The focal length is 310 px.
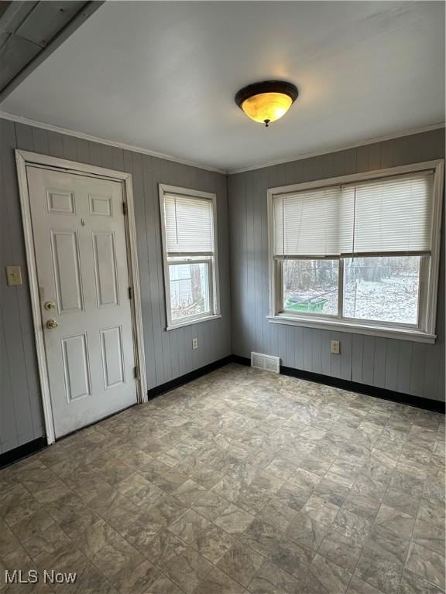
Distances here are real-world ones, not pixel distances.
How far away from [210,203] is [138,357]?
1956 mm

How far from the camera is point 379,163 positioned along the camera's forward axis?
2.84 m

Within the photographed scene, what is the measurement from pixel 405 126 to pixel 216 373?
3096 mm

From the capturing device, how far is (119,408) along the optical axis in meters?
2.95

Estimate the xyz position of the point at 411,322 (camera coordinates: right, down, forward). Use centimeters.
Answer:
(173, 24, 288)

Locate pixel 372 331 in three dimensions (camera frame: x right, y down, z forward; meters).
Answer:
(1.45, 0.33, 3.04)

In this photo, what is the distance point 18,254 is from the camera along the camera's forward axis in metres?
2.23

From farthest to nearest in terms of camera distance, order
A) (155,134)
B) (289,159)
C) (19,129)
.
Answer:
(289,159), (155,134), (19,129)

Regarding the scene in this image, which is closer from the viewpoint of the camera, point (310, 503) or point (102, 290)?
point (310, 503)

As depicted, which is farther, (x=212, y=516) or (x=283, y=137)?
(x=283, y=137)

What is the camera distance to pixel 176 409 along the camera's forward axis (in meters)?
2.99

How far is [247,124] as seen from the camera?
8.06 feet

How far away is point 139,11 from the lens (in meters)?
1.26

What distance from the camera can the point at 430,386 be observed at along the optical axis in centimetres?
280

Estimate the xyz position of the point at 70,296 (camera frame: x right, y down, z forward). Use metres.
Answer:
(-1.23, 0.00, 2.54)

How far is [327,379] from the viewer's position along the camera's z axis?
3.40m

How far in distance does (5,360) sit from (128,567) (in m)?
1.54

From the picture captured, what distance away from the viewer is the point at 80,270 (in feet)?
8.52

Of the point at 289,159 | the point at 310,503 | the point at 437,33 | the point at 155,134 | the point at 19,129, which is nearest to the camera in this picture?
the point at 437,33

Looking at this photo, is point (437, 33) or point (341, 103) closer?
point (437, 33)

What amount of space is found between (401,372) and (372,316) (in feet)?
1.87

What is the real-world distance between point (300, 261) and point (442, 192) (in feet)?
4.51

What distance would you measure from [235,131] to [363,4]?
141cm
